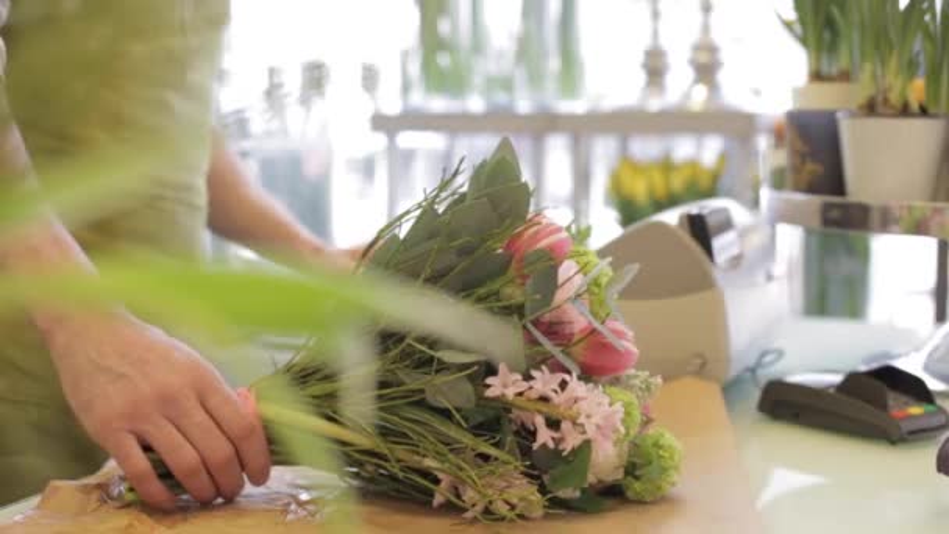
How much distance separates the camera from the bouquet of flowers at (487, 398)? Measure in feet.
4.5 feet
Work out how far the surface at (155, 431) is from the camera's viewpoint. Measure in feet.
4.4 feet
Give the depth of the surface at (367, 453) relative to the camera. Measure in feet.
4.5 feet
What's nearer the camera in this picture, the surface at (42, 409) or the surface at (398, 342)?
the surface at (398, 342)
Can you measure the surface at (155, 431) to the bouquet of flowers at (487, 398)? Measure in feet.
0.8 feet
